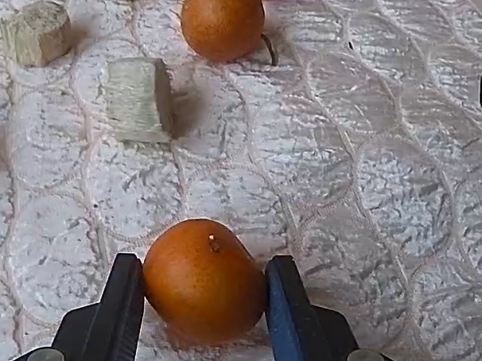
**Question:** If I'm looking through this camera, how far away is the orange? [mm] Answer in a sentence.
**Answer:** The camera sees the orange at a depth of 105 mm.

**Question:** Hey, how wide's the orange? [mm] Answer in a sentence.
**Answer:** The estimated width of the orange is 25 mm.

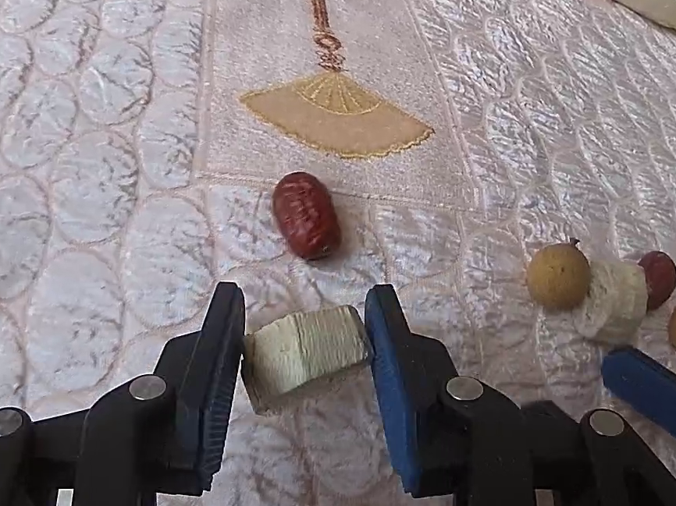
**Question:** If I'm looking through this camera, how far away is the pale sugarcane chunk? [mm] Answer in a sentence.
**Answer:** The camera sees the pale sugarcane chunk at a depth of 97 mm.

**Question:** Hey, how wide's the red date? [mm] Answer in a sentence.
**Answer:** The estimated width of the red date is 19 mm.

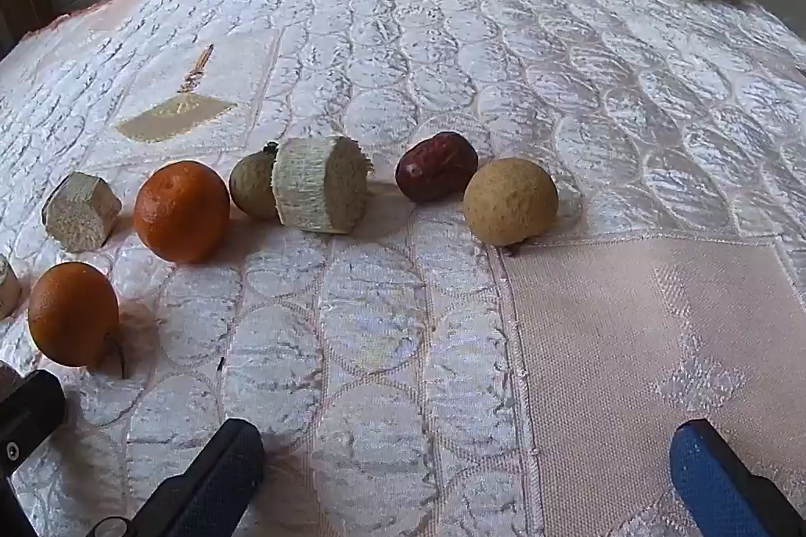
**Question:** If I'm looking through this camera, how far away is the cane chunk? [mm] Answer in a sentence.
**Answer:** The camera sees the cane chunk at a depth of 133 mm.

